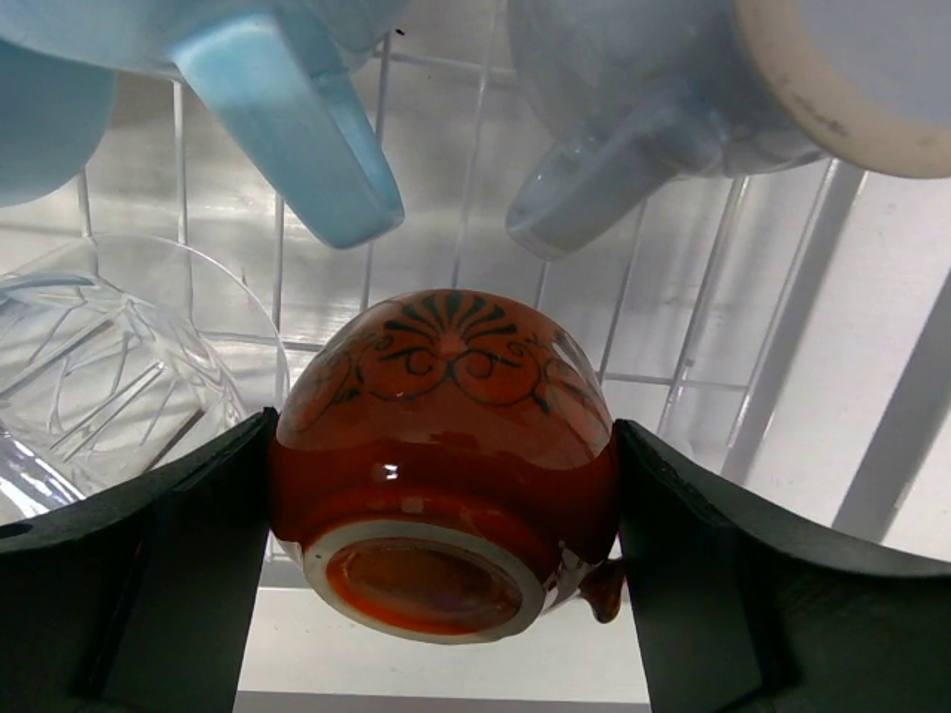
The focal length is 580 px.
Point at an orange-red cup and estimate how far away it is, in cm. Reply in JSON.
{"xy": [448, 447], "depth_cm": 10.3}
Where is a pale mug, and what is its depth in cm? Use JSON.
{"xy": [638, 104], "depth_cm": 9.9}
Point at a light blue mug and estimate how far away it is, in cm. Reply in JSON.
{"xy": [290, 127], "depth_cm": 8.4}
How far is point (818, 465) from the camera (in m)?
0.26
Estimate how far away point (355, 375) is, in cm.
11.4
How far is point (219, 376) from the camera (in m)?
0.23
